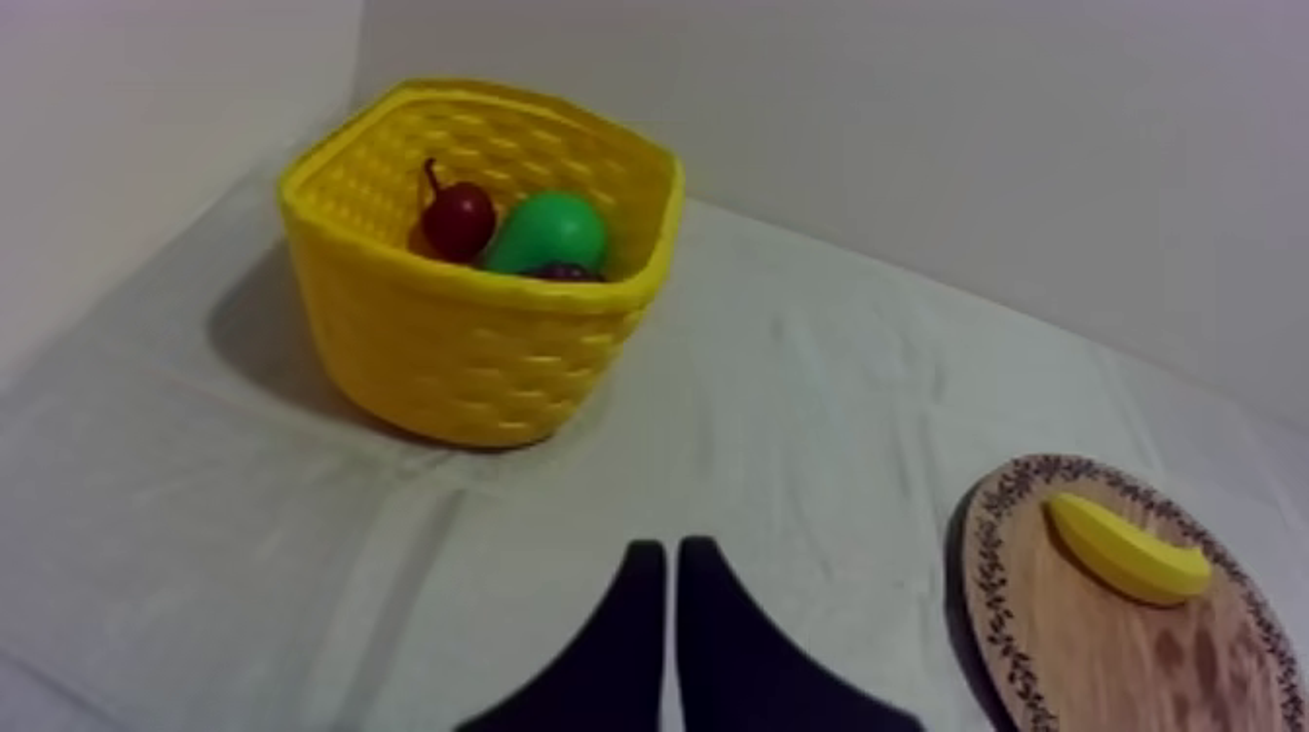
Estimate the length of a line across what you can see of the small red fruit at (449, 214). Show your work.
Real size ≈ 4.7 cm
Endpoints: (430, 246), (470, 181)
Apparent size = √((470 - 430)² + (246 - 181)²) = 76 px
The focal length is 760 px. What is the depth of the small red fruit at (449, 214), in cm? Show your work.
Depth = focal length × real size / apparent size = 760 × 4.7 / 76 = 47.0 cm
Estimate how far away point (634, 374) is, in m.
0.443
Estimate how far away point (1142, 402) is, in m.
0.597
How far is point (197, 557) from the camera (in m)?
0.264
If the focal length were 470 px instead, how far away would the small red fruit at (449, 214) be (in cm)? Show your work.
Depth = focal length × real size / apparent size = 470 × 4.7 / 76 = 29.1 cm
